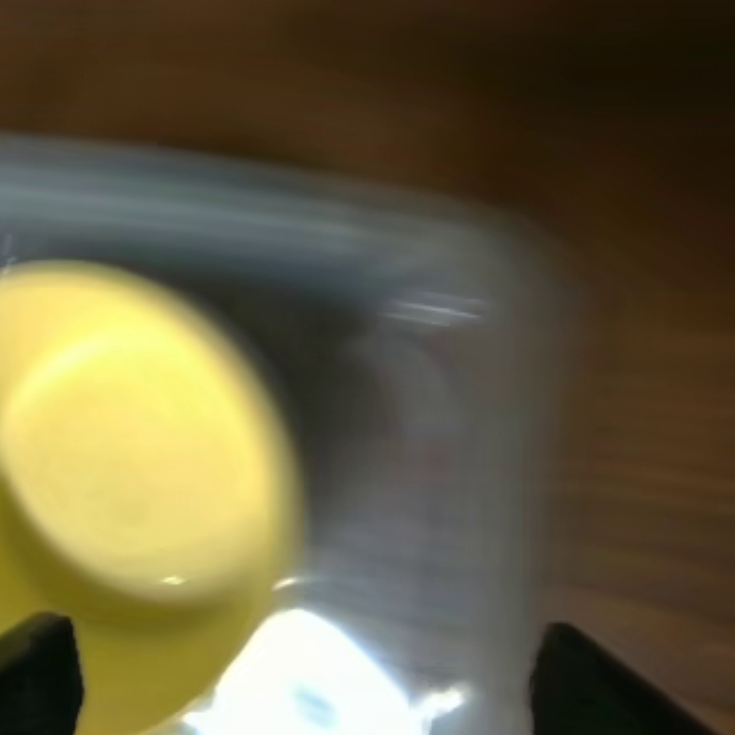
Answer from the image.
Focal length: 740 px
1. To point the jaws dead-on at the container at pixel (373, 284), how much should they move horizontally and vertically in the gripper's frame? Round it.
0.02m to the right, then 0.01m up.
2. how far left or right do the fingers have to go to be in line with the yellow bowl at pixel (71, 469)
Round it.
0.07m to the left.
3. What's the camera's distance to the container? Round it.
0.22m.
4. how far do the fingers have to go forward to get to the yellow bowl
Round it.
0.12m.
